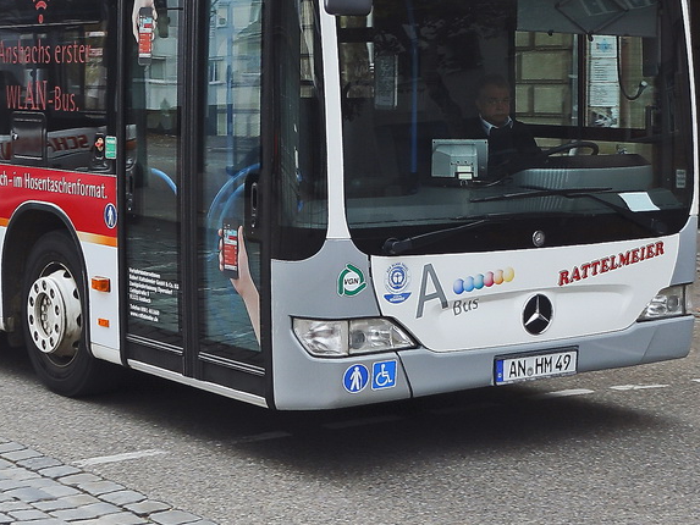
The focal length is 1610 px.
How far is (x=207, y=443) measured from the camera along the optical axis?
760 cm

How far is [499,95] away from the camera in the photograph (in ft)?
23.7

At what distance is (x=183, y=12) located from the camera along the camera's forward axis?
7.48 m

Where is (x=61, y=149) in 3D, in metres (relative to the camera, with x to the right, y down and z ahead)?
(-1.52, -0.59, 8.40)

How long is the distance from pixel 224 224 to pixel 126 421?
54.8 inches

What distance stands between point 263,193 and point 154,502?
1380 millimetres

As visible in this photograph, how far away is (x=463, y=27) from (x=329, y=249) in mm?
1218

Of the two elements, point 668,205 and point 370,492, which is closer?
point 370,492

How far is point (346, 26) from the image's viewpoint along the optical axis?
6.74 meters

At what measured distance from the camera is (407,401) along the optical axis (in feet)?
28.7

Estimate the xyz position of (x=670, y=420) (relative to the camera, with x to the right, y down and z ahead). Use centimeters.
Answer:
(162, 80, 838)

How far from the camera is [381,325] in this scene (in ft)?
22.7

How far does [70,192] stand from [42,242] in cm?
53

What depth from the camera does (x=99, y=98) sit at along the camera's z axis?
317 inches

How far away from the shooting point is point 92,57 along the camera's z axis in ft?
26.5

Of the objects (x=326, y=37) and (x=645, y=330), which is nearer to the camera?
(x=326, y=37)

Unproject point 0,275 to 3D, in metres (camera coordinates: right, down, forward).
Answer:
(-2.00, 0.08, 9.14)

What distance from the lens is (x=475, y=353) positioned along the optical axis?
23.6 feet

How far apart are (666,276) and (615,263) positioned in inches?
15.6

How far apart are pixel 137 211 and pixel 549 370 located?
2.10m

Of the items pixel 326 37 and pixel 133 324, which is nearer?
pixel 326 37
